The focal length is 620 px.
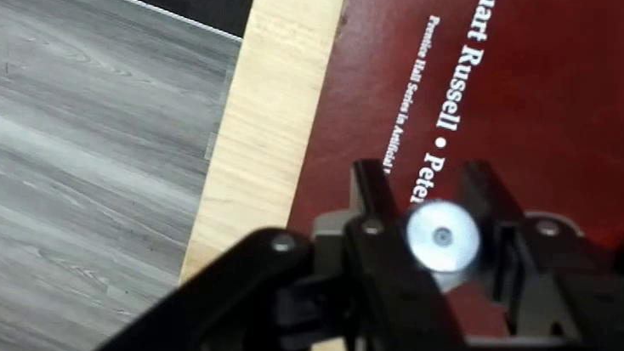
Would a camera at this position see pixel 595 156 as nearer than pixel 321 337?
No

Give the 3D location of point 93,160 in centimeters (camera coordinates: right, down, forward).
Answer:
(-48.6, -3.5, 138.6)

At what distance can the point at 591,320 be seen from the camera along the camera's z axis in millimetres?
93

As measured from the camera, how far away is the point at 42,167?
1426mm

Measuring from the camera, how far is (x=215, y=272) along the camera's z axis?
0.112 metres

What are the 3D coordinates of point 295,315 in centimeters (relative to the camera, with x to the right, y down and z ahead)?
(-0.3, 2.6, 12.0)

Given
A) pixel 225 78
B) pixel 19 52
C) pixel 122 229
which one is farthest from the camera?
pixel 122 229

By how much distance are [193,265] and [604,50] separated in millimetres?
226

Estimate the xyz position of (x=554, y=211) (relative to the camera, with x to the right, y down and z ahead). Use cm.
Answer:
(9.5, 1.4, 24.5)

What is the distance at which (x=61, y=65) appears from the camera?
4.328 feet

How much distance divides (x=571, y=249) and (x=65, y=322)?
163.8cm

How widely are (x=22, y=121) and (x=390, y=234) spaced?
1.438 metres

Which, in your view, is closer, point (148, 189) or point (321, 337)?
point (321, 337)

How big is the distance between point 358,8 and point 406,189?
7.6cm

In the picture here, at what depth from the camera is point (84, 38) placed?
128.3cm

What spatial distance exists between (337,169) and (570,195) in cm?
9.1

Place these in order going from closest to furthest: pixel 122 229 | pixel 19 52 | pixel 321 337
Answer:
pixel 321 337 < pixel 19 52 < pixel 122 229

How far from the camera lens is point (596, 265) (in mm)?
118

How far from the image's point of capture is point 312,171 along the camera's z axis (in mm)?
261

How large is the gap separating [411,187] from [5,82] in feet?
4.397

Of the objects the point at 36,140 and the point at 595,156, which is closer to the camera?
the point at 595,156

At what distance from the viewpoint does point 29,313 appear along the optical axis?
1.593m

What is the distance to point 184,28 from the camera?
1.224 m
